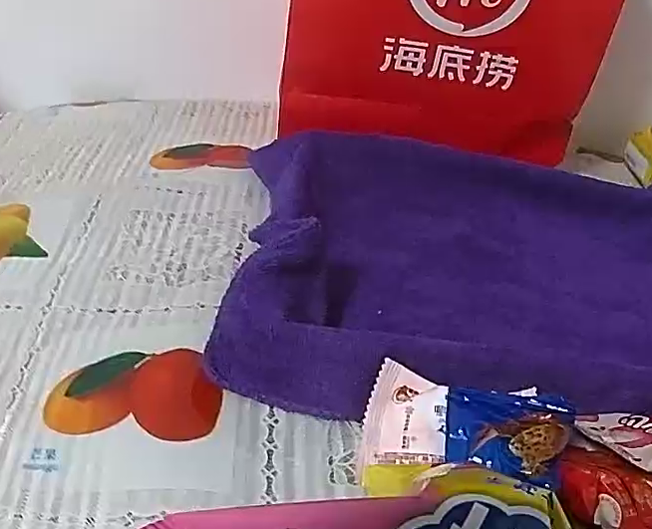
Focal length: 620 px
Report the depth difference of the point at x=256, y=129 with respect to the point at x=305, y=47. About 9.0 centimeters further away.
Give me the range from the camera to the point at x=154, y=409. Approximately 25.1 centimeters.
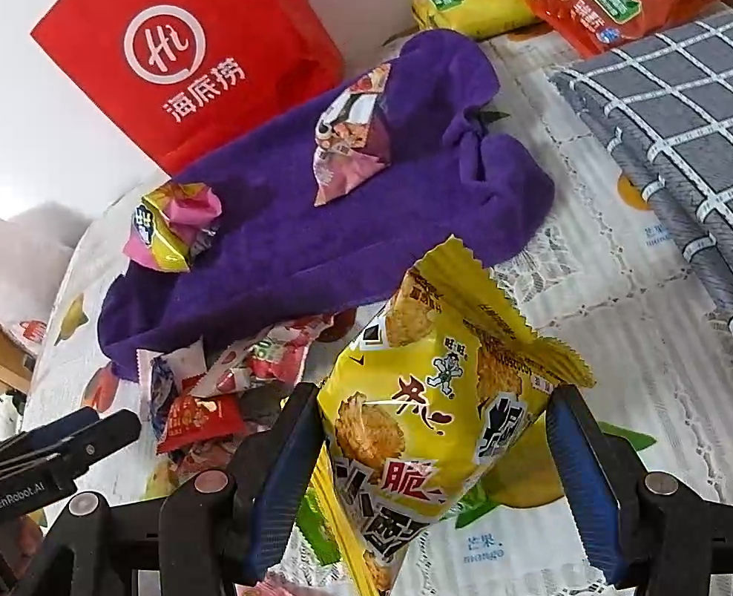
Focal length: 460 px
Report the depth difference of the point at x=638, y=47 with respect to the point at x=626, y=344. About 5.5 centimeters further away.
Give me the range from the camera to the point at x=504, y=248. Approximately 22.6 centimeters.
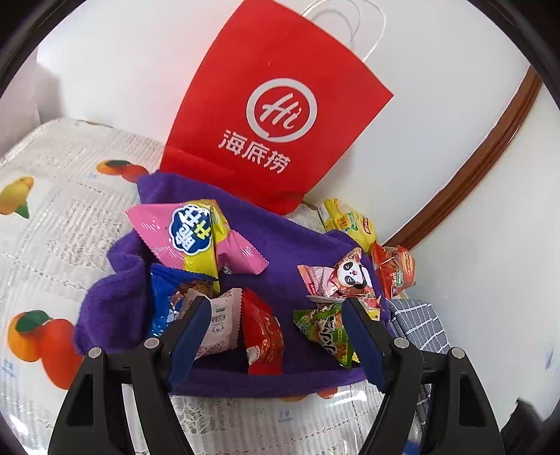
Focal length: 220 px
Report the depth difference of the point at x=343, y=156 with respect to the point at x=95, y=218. About 24.5 centimeters further away.
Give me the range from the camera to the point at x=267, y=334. Approximately 16.4 centimeters.
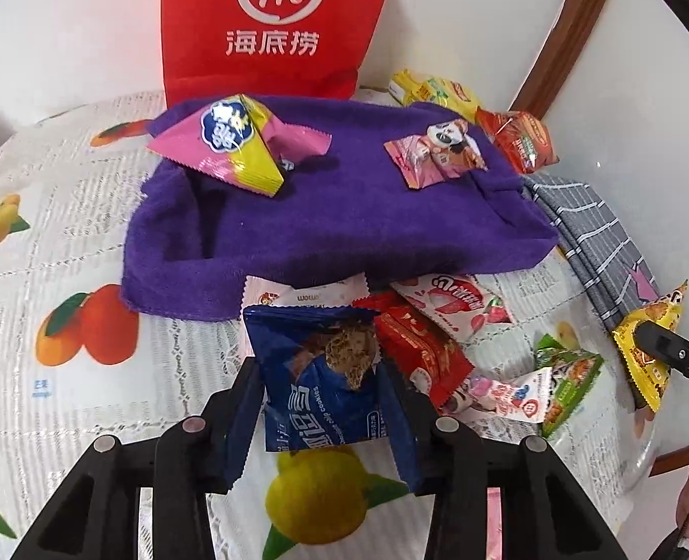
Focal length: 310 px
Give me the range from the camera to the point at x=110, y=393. Approximately 12.3 centimeters.
